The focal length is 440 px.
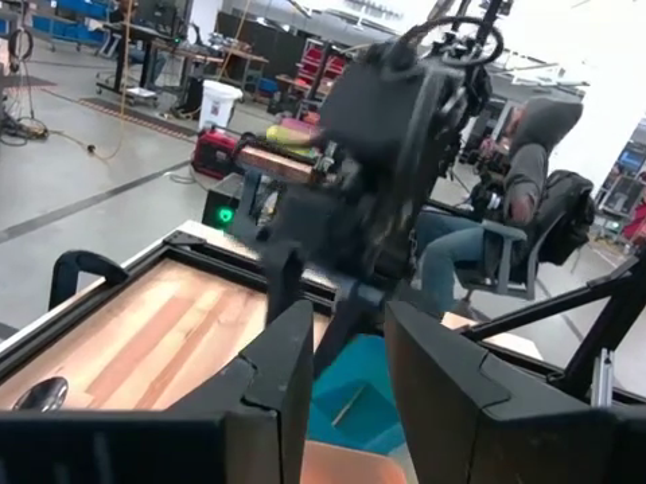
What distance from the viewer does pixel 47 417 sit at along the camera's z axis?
34mm

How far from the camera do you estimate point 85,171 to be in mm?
3281

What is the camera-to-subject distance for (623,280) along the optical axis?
0.661 metres

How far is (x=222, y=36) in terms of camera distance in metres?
5.062

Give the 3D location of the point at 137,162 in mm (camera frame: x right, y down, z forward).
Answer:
(-1644, -710, 3824)

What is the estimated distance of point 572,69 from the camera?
463.3cm

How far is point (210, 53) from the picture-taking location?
5.055 meters

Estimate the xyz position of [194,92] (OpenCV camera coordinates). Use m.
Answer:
(-1.584, -1.847, 5.328)

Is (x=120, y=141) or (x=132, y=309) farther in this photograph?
(x=120, y=141)

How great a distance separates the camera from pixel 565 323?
331.9 cm

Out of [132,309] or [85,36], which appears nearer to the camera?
[132,309]

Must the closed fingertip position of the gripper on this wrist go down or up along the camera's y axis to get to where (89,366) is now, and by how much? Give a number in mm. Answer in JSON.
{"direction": "down", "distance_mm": 121}

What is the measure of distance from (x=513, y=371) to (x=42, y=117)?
4.983m

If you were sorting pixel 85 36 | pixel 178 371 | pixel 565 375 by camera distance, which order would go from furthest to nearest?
pixel 85 36
pixel 565 375
pixel 178 371

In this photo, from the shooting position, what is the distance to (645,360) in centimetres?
313.0

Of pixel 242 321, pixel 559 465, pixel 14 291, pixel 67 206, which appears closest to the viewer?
pixel 559 465

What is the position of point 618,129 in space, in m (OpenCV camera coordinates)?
(3.103, -1.181, 4.626)

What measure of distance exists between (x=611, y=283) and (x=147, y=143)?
14.670 ft

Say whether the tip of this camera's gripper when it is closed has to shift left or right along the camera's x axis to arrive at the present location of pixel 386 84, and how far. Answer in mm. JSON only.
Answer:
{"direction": "right", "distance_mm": 33}

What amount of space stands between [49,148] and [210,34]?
2.463 metres

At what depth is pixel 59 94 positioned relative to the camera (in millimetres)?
5045

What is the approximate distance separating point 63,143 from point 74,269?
12.188 feet

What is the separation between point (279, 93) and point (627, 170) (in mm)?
4196

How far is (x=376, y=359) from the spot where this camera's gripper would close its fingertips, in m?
0.511

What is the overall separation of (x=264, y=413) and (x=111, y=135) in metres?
4.812

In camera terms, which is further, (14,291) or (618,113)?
(618,113)

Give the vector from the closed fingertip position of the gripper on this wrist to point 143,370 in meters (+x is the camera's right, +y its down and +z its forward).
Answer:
(-0.218, 0.130, 0.392)
